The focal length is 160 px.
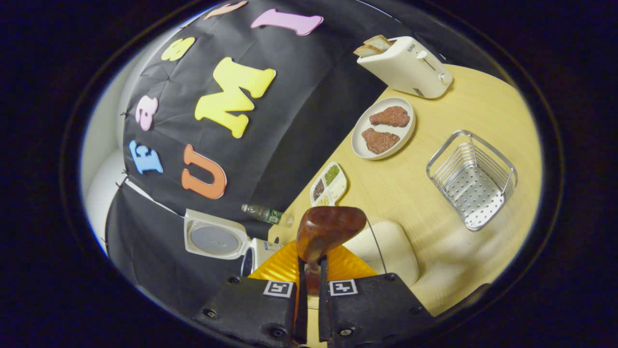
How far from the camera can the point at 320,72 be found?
0.438 m

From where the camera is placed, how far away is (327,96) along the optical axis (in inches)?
19.45

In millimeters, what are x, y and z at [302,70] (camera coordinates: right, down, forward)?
(-25, -434, 435)

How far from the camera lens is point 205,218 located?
362mm

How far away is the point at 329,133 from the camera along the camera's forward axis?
57.4cm

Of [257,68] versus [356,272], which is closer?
[356,272]

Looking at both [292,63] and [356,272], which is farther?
[292,63]

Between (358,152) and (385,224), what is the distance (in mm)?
217

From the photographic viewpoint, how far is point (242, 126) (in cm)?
56.2

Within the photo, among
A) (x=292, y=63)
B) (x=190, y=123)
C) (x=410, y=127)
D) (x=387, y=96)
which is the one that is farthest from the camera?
(x=190, y=123)

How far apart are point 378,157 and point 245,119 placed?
0.514 m

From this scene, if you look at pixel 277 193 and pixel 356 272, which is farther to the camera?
pixel 277 193

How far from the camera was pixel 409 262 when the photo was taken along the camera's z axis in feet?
0.477

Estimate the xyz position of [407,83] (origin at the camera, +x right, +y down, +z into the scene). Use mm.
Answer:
(218, -235, 231)

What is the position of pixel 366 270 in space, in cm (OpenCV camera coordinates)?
(3.9, 7.1, 8.1)

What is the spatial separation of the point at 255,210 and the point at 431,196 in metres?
0.528

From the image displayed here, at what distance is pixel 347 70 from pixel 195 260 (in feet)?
4.790

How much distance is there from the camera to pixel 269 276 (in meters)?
0.076

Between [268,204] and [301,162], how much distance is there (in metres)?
0.310

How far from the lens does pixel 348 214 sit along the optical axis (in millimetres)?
72

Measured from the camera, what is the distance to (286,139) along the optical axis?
1.943ft

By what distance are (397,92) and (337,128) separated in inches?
11.09

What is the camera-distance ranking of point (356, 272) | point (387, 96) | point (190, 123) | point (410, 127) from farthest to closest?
point (190, 123) > point (387, 96) > point (410, 127) > point (356, 272)
